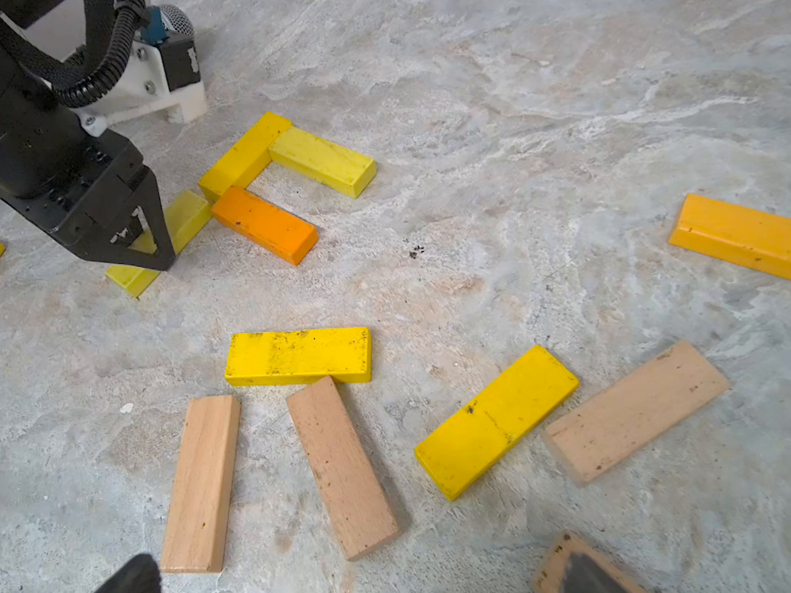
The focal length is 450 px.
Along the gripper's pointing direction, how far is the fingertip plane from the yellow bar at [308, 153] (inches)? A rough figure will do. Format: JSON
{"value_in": 12}
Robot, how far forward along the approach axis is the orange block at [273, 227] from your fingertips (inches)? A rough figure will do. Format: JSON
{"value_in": 10}
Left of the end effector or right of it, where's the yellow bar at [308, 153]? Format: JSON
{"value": "left"}
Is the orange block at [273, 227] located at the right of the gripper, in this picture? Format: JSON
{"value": false}
